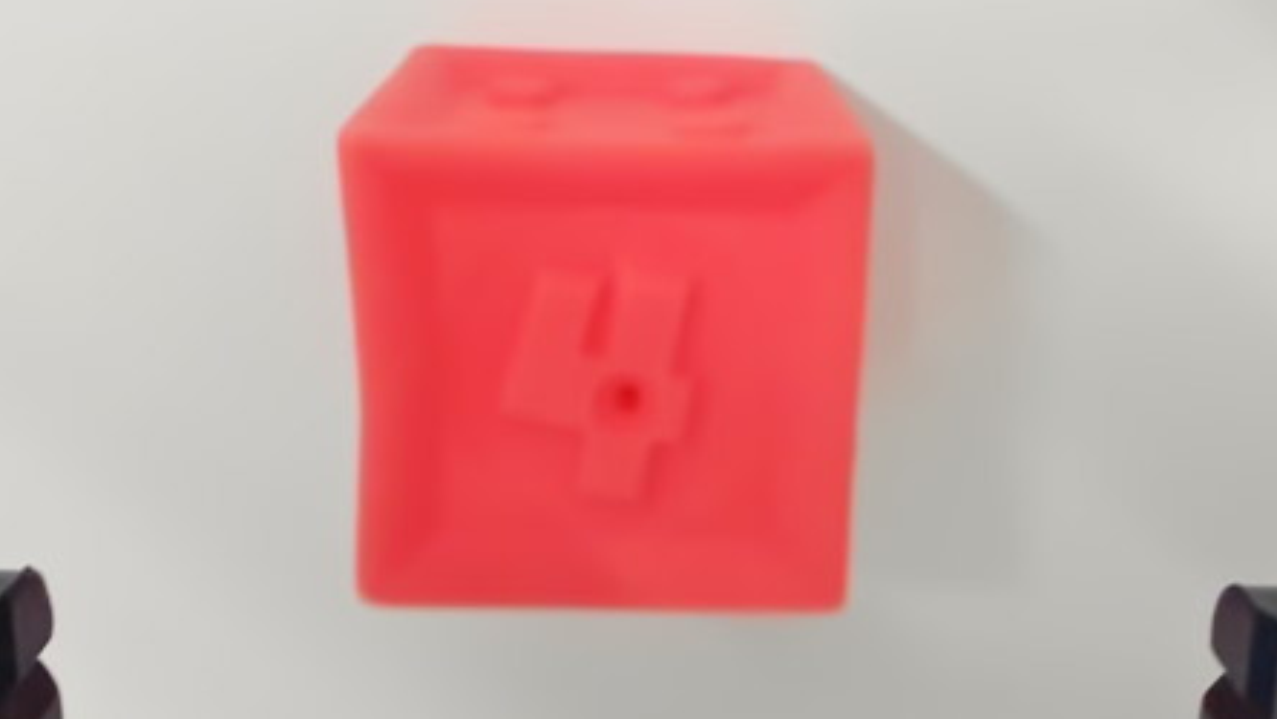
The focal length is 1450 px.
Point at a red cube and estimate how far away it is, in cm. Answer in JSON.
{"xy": [611, 245], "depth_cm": 15.0}
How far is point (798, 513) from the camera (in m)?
0.16
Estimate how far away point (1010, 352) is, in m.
0.20
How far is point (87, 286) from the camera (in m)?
0.20
